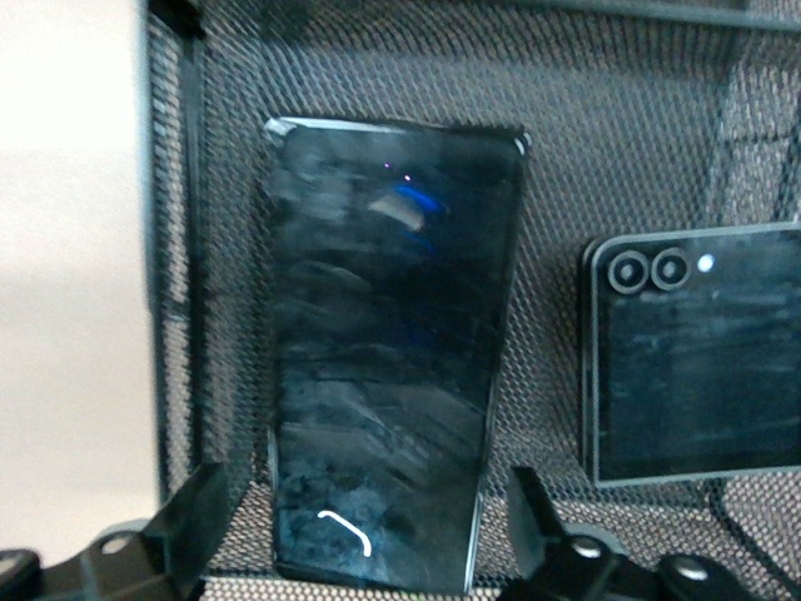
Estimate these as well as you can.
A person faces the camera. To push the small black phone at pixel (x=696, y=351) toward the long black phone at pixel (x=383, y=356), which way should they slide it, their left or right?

right

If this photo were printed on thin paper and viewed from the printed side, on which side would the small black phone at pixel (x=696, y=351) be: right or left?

right

